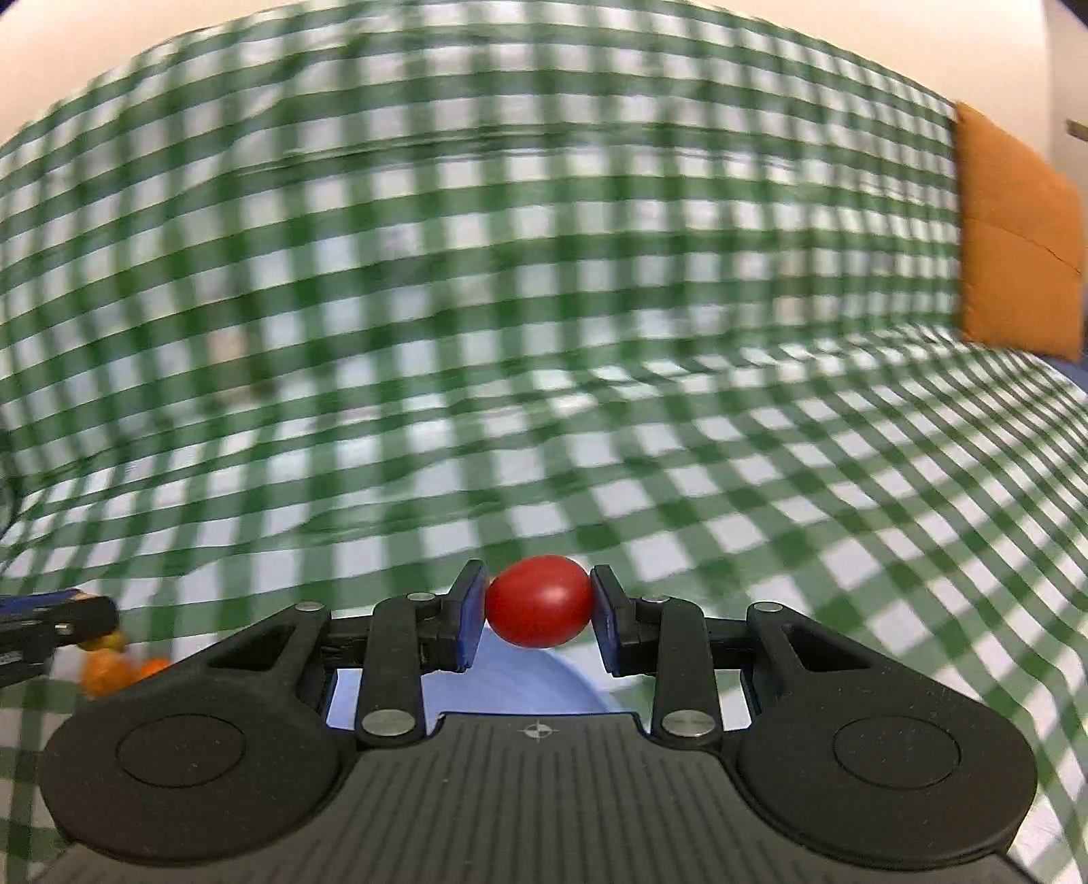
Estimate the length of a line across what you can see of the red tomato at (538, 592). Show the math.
True span ≈ 2.5 cm
Endpoints: (538, 556), (538, 647)
Apparent span = 647 - 556 = 91 px
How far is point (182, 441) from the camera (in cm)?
41.3
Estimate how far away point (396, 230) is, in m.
0.412
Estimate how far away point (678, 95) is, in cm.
41.7
